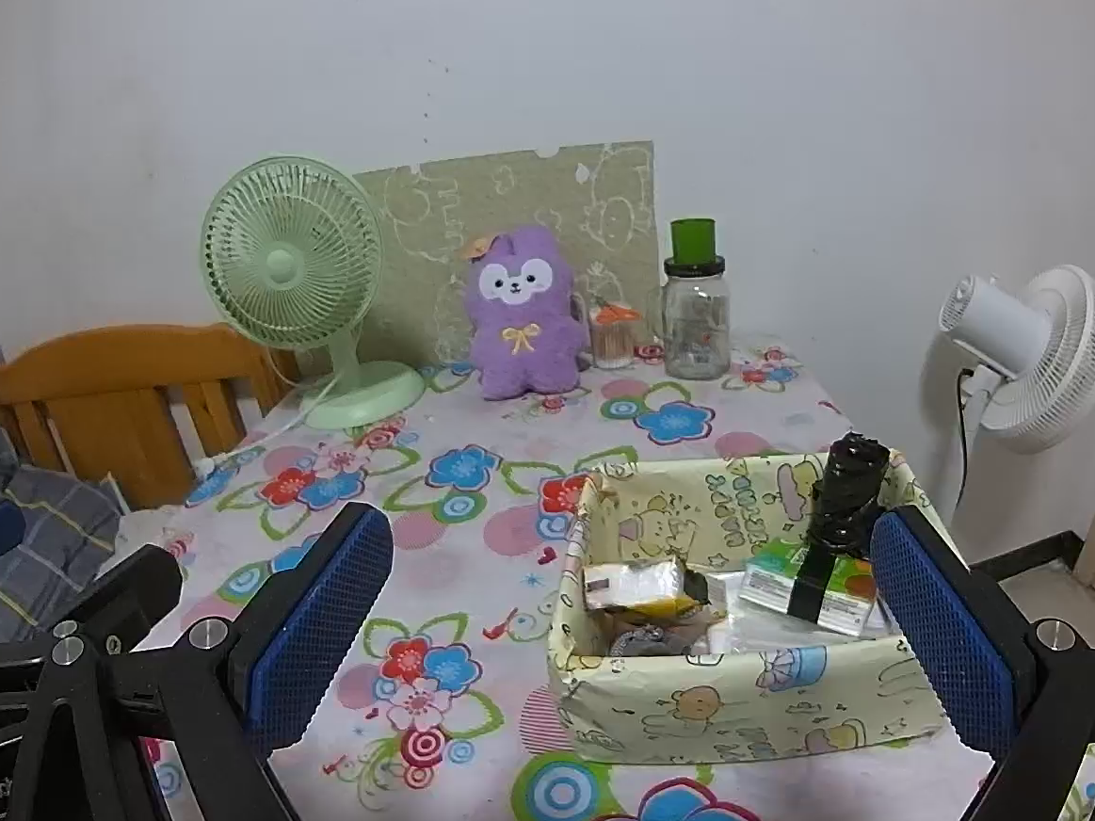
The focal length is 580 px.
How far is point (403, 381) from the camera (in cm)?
69.9
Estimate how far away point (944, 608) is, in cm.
7.6
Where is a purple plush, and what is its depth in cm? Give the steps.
Location: (527, 338)
Edge pixels: (469, 317), (571, 306)
Apparent size = sqrt((571 - 469)^2 + (317 - 306)^2) = 103 px
Physical size ≈ 12.6 cm
Depth = focal length * physical size / apparent size = 580 * 12.6 / 103 = 71.0 cm
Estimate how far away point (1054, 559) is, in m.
1.143
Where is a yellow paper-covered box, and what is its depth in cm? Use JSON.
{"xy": [810, 700], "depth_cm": 20.6}
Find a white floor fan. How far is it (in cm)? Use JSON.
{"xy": [1045, 342], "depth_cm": 65.8}
